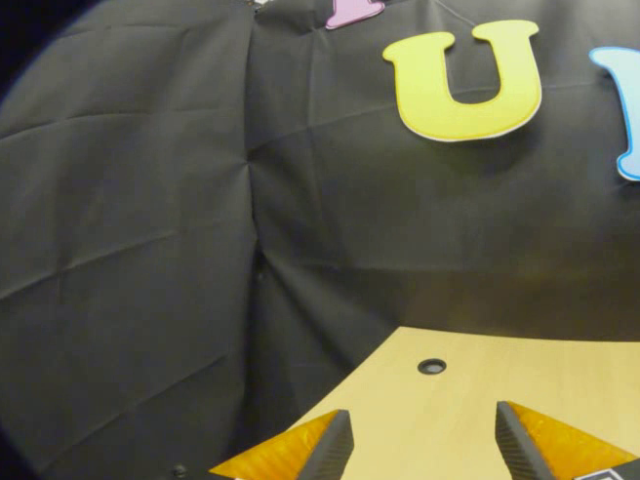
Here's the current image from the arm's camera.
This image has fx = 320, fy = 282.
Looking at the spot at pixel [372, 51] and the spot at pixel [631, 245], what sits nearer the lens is the spot at pixel [631, 245].
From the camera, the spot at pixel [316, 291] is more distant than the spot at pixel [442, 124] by 247 mm.
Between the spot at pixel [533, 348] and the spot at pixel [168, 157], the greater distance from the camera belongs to the spot at pixel [168, 157].
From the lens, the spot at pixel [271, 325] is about 882 mm away.
